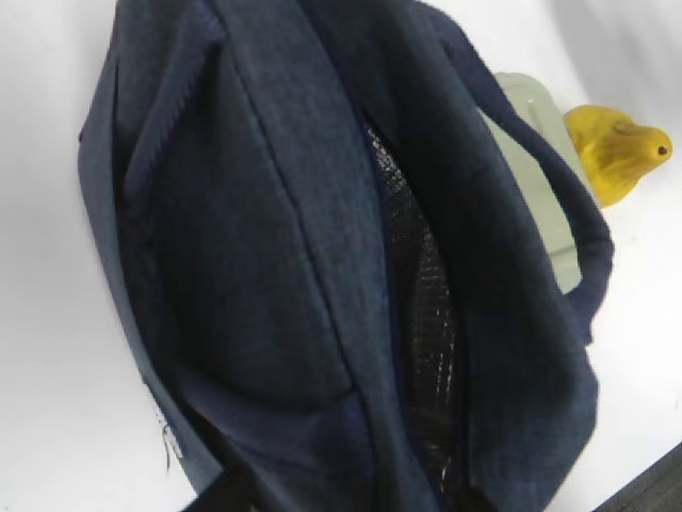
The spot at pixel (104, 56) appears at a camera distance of 0.32m.
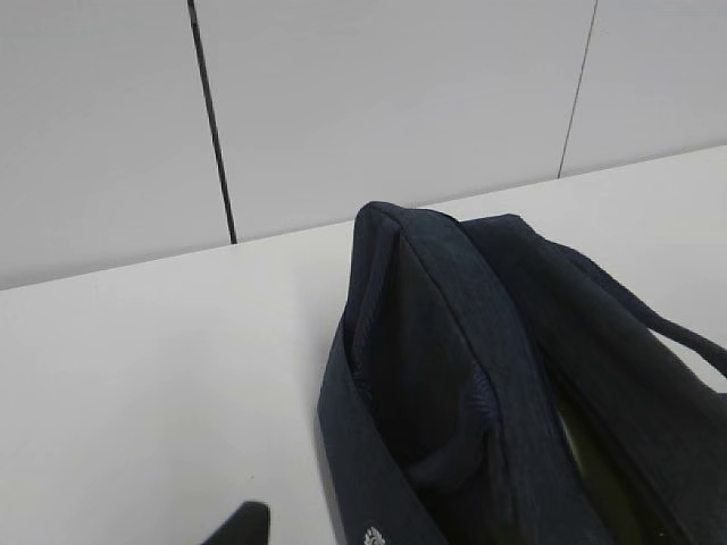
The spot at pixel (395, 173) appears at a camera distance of 0.59m.
